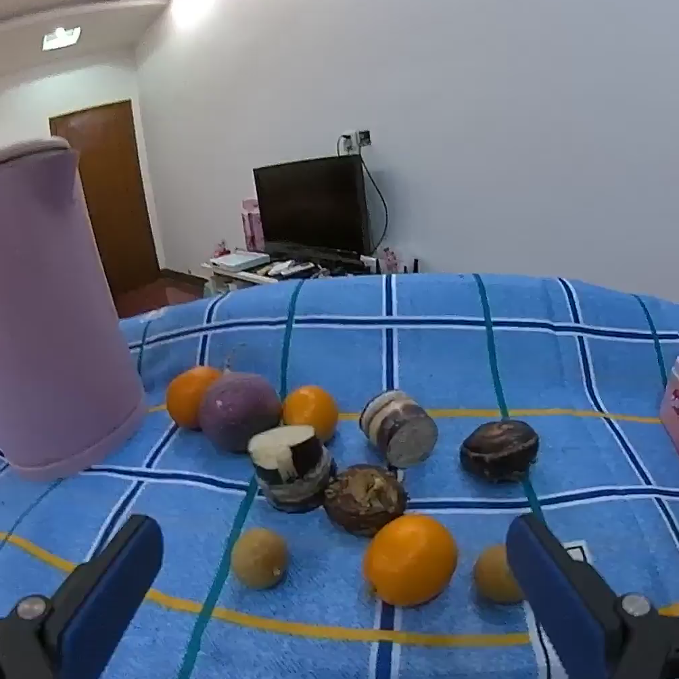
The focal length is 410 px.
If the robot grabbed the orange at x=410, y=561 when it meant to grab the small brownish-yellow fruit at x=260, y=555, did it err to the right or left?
right
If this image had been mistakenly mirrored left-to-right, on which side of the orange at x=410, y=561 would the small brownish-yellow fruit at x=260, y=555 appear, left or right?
right
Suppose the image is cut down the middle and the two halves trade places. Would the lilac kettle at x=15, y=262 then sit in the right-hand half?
yes
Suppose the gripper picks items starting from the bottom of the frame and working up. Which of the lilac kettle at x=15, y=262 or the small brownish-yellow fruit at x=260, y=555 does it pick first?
the small brownish-yellow fruit
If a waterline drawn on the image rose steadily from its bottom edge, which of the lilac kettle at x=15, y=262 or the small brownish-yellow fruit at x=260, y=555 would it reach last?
the lilac kettle
